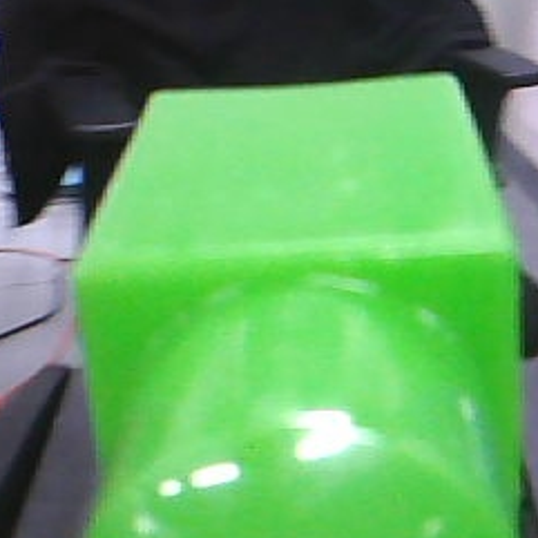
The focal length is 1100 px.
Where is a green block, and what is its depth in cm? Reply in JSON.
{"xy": [295, 277], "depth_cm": 8.7}
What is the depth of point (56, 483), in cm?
9.6
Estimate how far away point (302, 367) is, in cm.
7.8
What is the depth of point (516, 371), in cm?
8.9
